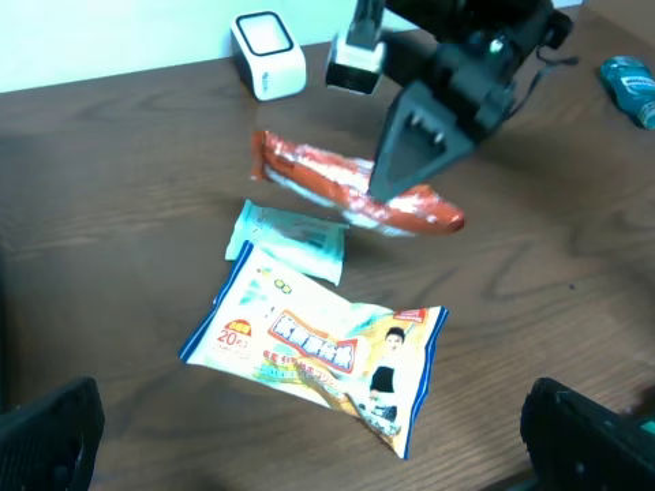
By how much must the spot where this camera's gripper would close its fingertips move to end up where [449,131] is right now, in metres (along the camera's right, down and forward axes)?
(0.090, -0.113, 0.217)

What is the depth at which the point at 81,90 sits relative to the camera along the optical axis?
66.5 cm

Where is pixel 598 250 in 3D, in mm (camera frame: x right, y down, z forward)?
(333, 6, 556)

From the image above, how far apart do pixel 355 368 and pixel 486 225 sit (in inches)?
10.99

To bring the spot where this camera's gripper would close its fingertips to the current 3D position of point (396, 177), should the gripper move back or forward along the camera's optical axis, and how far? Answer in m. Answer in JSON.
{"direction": "forward", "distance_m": 0.214}

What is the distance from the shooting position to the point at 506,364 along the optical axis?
17.59 inches

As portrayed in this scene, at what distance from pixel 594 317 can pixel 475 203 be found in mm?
190

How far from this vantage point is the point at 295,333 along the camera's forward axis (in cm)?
40.8

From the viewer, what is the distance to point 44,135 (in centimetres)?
59.2

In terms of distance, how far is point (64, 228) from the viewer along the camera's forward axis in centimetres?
49.7

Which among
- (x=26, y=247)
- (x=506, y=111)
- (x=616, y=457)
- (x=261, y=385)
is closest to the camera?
(x=616, y=457)

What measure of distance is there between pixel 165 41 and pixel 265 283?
0.496 metres

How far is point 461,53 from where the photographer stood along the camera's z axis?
29.6 centimetres

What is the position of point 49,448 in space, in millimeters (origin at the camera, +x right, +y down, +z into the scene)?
(-52, 38, 81)

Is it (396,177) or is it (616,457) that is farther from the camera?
(396,177)

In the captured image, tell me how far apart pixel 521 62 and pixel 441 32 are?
0.216 feet

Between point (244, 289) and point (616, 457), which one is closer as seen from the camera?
point (616, 457)

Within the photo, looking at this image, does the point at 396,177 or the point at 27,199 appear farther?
the point at 27,199

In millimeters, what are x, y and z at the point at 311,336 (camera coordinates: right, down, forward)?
(-15, 83, 407)

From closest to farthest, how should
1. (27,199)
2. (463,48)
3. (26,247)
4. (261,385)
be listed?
(463,48), (261,385), (26,247), (27,199)

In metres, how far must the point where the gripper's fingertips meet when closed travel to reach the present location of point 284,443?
0.316

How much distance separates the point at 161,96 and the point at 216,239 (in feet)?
1.002

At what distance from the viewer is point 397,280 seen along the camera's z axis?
1.635ft

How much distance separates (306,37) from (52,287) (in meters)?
0.604

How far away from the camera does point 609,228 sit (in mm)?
582

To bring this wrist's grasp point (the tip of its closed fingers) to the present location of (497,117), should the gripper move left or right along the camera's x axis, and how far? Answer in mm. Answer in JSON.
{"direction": "right", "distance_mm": 116}

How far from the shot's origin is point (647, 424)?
40.1cm
